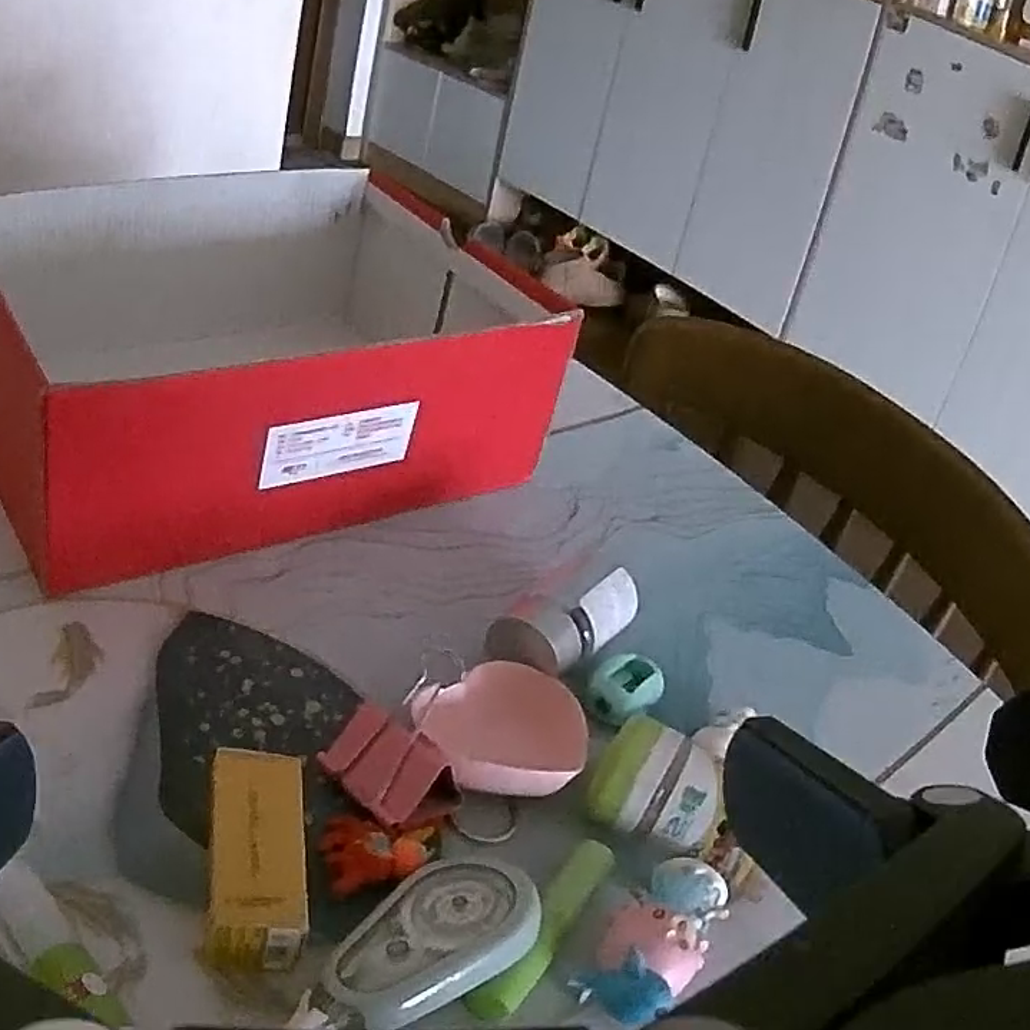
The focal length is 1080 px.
Taking the pink heart dish at 516,739 as the fixed target, in which direction, right or left, must the red box at 251,410 travel within the frame?
Right
Robot gripper fingers open to 2 centimetres: is the yellow box at 258,861 too wide to fit between them? Answer yes or no.
Yes
Please state whether the yellow box at 258,861 is down or up from the red box at 251,410 in the image frame.
Down
Answer right or left: where is the yellow box at 258,861 relative to the pink heart dish at 516,739 in the photo?
Left
If the correction-tape dispenser were picked up and set down at the yellow box at 258,861, which way would it have moved across the image: left or right?
Left
From the pink heart dish at 516,739, is the red box at 251,410 down or up in the frame?
Up
Starting at the red box at 251,410 in the picture, would you move down or up to reach the correction-tape dispenser?
Down
